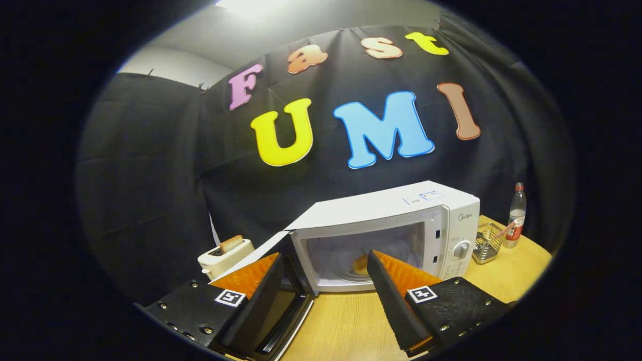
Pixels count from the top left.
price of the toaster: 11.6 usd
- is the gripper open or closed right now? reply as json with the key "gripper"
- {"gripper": "open"}
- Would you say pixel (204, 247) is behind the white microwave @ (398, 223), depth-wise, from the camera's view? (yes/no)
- Yes.
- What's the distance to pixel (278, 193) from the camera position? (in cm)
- 73.9 cm.
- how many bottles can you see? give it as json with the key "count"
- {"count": 1}
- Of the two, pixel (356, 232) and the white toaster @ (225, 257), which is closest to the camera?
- Pixel (356, 232).
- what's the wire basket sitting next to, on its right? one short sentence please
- the wire basket is next to a plastic bottle with a red cap.
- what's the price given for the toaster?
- 11.6 usd
